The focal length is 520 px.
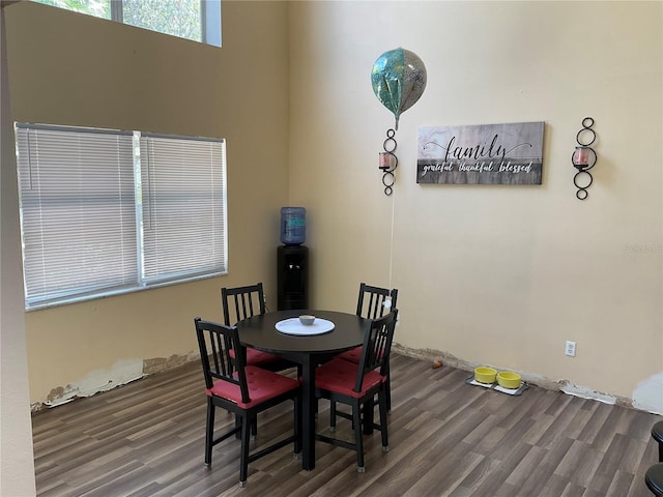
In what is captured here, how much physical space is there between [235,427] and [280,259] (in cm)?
217

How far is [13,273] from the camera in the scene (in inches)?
57.5

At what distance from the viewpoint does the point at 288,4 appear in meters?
5.28

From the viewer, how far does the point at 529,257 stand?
163 inches

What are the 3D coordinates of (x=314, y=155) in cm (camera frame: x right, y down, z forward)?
(-18, -95, 534)

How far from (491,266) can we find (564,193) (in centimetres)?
81

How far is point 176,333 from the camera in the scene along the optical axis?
4492mm

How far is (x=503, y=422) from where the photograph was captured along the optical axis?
11.7ft

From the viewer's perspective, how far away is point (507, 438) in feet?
11.0

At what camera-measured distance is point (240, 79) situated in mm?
4855

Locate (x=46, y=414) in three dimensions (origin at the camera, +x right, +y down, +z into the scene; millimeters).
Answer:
(-1965, 1145, 3590)

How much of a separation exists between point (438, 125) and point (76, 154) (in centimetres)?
288

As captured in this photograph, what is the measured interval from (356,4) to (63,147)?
2910 mm

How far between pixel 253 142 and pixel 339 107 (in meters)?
0.91

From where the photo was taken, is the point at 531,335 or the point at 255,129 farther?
the point at 255,129

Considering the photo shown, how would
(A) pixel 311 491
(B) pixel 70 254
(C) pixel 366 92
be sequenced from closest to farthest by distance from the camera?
(A) pixel 311 491, (B) pixel 70 254, (C) pixel 366 92

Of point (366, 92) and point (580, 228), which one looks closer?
point (580, 228)

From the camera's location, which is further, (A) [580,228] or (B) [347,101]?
(B) [347,101]

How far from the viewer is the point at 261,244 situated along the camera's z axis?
5238 millimetres

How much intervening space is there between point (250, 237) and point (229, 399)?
2460mm

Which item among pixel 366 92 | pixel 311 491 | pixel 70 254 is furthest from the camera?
pixel 366 92

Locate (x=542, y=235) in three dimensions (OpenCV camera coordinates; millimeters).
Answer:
(1640, -101, 4055)

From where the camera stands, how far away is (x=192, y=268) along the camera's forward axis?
15.2ft
